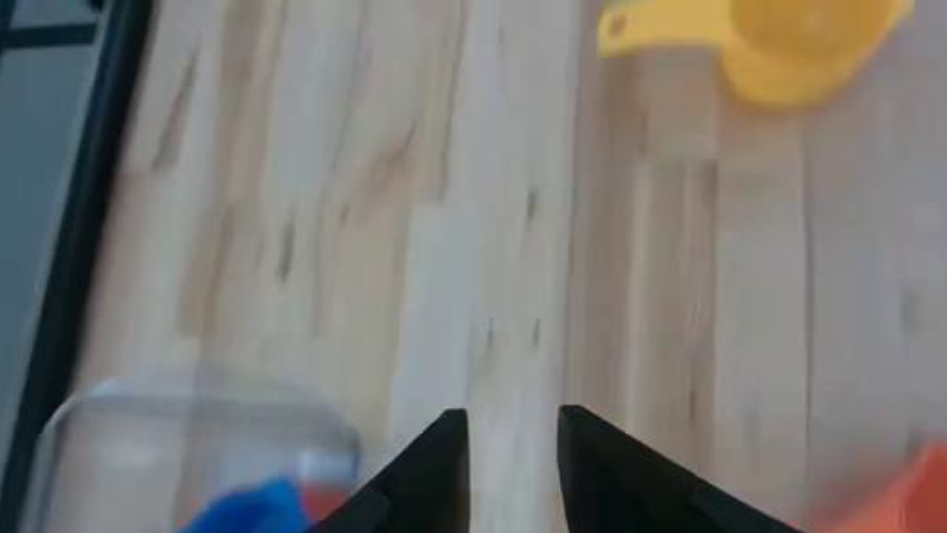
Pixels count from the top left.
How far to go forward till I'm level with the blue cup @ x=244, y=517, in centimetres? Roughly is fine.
~14 centimetres
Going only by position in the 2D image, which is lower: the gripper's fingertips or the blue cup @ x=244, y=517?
the blue cup @ x=244, y=517
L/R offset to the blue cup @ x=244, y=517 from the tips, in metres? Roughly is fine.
left 0.11 metres
